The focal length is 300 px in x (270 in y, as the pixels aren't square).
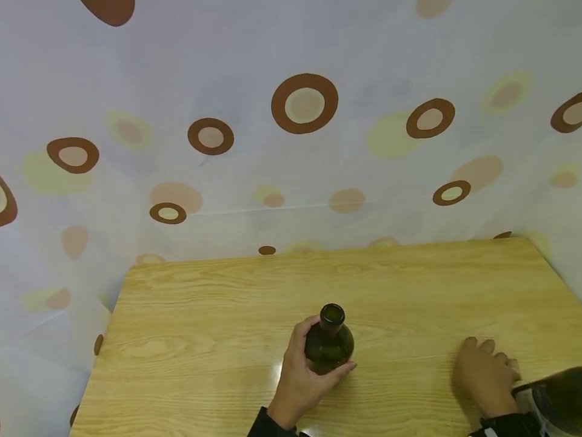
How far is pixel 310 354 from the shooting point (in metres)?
0.42

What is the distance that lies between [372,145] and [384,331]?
403mm

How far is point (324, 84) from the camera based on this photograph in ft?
1.41

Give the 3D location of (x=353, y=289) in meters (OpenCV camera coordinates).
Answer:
(0.140, 0.175, 0.682)

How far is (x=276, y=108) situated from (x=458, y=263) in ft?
1.87

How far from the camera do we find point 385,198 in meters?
0.64

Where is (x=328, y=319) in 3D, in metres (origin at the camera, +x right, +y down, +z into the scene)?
(0.044, 0.132, 0.359)

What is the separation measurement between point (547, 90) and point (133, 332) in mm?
889

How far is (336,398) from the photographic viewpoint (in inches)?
20.93

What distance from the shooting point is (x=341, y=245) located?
749 millimetres

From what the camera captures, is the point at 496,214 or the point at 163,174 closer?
the point at 163,174

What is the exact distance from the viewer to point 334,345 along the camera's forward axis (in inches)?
15.61

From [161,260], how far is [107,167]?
0.33m

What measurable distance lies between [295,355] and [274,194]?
1.072ft

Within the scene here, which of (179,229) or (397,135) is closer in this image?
(397,135)

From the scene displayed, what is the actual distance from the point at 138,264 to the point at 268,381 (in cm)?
44.8

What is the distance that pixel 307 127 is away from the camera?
19.14 inches

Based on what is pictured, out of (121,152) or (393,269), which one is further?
(393,269)

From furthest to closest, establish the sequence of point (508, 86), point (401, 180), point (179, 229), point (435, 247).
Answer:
point (435, 247), point (179, 229), point (401, 180), point (508, 86)

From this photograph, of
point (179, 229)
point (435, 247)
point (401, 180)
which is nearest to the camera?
point (401, 180)

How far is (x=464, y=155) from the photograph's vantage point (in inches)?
22.04

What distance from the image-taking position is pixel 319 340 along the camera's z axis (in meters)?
0.41

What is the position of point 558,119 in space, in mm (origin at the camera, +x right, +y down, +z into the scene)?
(432, -178, 513)
